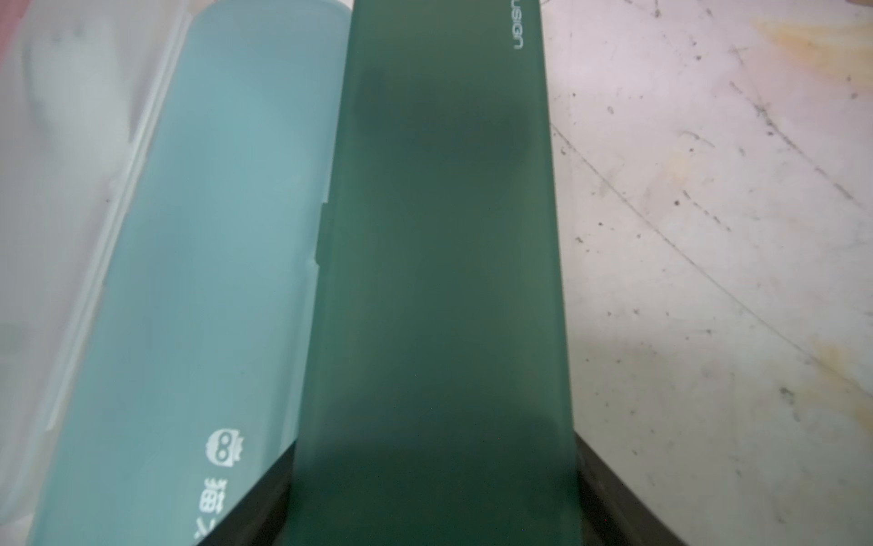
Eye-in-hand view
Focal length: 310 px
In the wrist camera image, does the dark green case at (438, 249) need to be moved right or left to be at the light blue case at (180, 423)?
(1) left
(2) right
1
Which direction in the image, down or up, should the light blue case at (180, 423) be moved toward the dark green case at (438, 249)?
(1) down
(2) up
2
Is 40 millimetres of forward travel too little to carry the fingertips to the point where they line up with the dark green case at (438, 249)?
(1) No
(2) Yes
1
